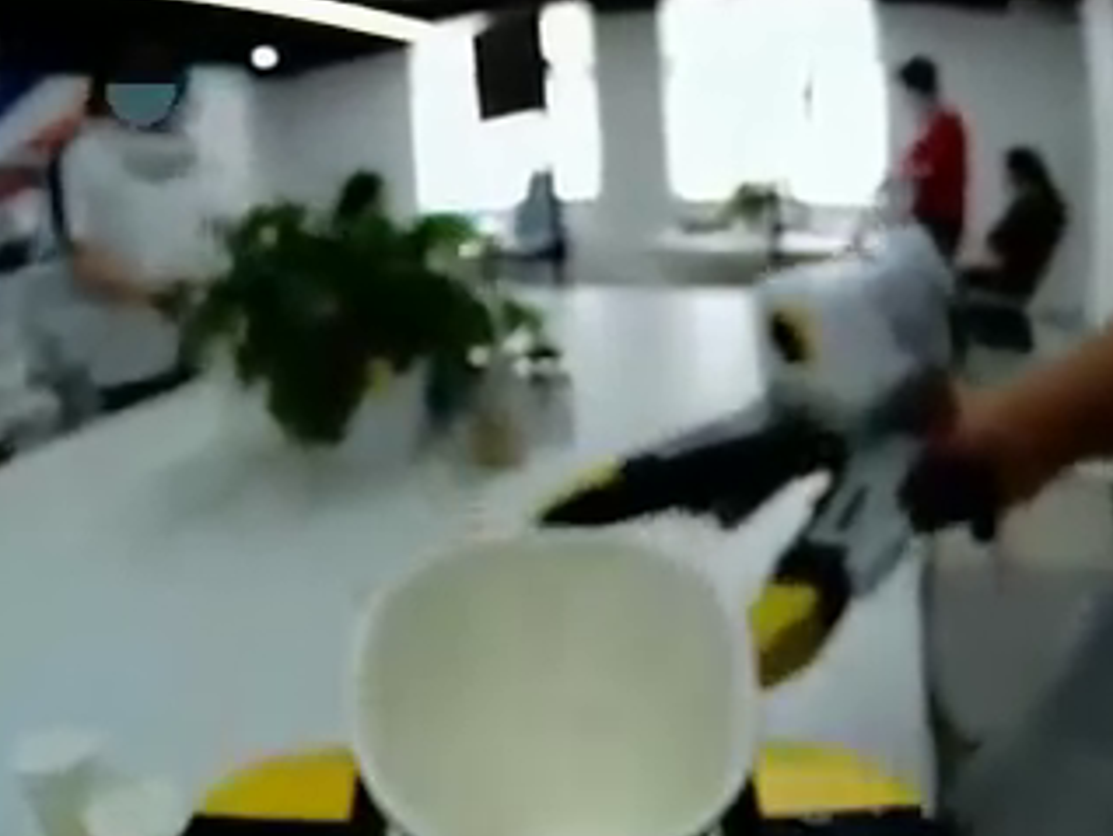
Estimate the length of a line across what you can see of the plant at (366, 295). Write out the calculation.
Real size: about 30.0 cm
Edge pixels: (228, 352), (481, 249)
Size in pixels = sqrt((481 - 228)^2 + (352 - 249)^2) = 273 px
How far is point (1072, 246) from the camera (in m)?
4.015
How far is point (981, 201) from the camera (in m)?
4.237
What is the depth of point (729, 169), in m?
4.949
